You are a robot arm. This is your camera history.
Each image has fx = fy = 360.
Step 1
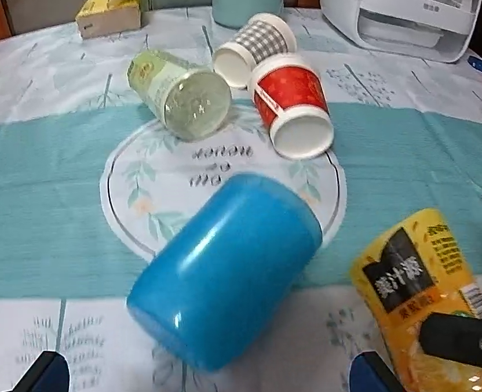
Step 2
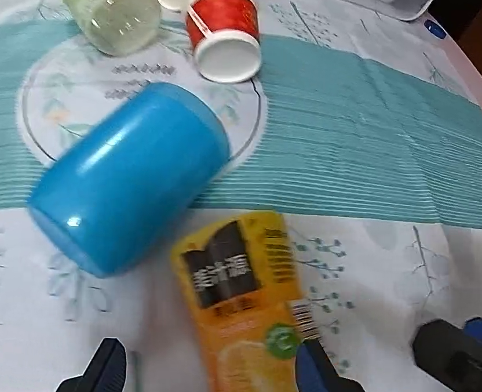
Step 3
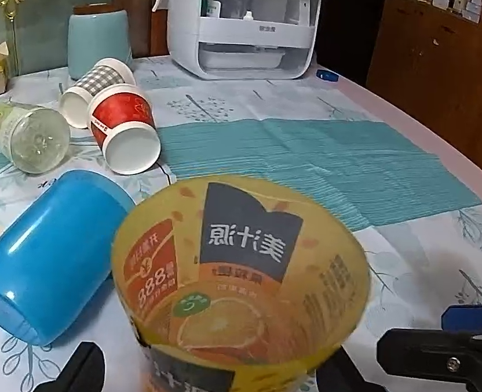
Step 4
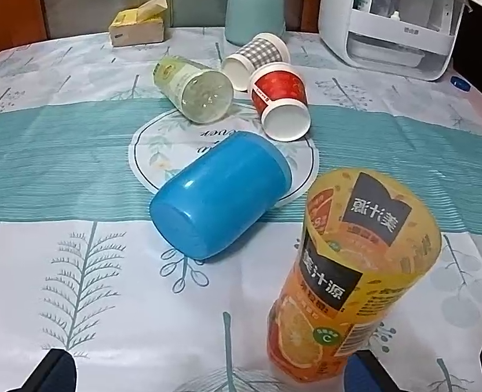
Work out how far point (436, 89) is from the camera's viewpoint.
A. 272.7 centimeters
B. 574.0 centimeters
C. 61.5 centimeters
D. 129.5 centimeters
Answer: C
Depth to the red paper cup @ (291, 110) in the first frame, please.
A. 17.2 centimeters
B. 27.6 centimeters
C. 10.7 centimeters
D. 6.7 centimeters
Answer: B
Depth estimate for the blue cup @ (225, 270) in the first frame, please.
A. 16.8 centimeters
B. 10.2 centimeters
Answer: A
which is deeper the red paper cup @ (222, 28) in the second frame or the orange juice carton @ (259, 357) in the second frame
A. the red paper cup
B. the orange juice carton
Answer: A
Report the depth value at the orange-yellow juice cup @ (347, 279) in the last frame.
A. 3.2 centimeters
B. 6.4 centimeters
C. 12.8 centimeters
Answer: C
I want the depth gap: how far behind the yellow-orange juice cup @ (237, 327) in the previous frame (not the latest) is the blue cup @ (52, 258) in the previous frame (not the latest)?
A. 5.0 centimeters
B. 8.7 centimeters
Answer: A
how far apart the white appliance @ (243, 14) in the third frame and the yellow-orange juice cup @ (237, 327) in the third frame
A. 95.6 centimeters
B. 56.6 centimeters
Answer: B
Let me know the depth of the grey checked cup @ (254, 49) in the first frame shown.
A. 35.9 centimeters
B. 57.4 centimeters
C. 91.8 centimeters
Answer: A
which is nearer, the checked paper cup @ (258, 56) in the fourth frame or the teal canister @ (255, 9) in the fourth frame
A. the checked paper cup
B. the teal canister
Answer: A
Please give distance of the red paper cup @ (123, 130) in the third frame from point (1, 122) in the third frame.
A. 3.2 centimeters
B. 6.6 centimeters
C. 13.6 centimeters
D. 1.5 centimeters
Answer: C
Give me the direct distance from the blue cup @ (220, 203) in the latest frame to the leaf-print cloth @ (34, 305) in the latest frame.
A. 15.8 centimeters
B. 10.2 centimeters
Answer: A
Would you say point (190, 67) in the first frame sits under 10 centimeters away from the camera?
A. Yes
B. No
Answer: B
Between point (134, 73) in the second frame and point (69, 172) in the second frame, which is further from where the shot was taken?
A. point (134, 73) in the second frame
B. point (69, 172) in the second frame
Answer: A
